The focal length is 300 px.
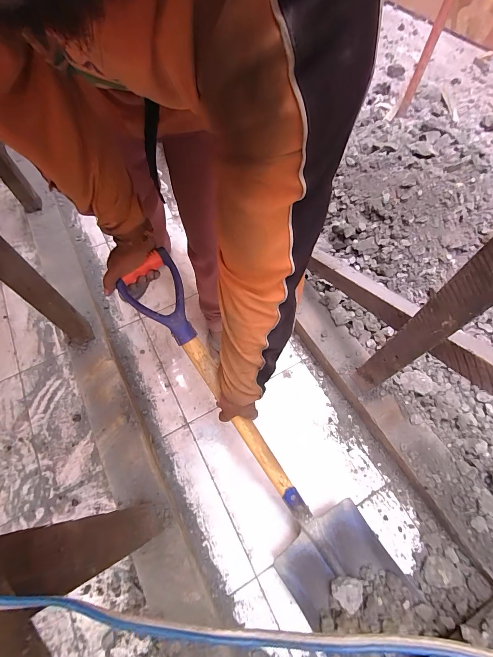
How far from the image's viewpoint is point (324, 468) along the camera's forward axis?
32.66 inches

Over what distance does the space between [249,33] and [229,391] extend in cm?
44.5

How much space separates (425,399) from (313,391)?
1.008ft

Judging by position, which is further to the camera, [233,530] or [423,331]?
[233,530]

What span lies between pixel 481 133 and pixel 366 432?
6.113 feet

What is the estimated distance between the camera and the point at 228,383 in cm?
50.5

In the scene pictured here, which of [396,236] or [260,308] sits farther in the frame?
[396,236]

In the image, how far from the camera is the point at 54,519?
30.29 inches

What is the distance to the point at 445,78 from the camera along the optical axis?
1.948 meters

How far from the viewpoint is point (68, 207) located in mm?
1293

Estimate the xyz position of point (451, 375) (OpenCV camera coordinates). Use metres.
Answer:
(0.621, 0.141, 0.904)

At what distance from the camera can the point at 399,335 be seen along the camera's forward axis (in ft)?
1.873

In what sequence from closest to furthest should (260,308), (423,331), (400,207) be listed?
(260,308)
(423,331)
(400,207)

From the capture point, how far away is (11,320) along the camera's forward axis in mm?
1050

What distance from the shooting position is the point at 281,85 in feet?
0.546

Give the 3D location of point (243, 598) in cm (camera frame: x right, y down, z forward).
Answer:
(-0.7, 63.3, 69.9)

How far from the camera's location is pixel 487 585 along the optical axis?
0.669 metres

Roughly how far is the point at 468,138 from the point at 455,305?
1.783 m

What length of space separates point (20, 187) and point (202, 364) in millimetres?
1034

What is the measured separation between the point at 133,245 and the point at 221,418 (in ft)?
1.166

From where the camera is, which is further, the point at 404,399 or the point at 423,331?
the point at 404,399

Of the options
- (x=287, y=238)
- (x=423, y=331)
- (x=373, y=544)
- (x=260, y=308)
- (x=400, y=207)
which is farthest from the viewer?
(x=400, y=207)

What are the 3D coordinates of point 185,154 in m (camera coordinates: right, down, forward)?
(-0.108, -0.309, 0.529)
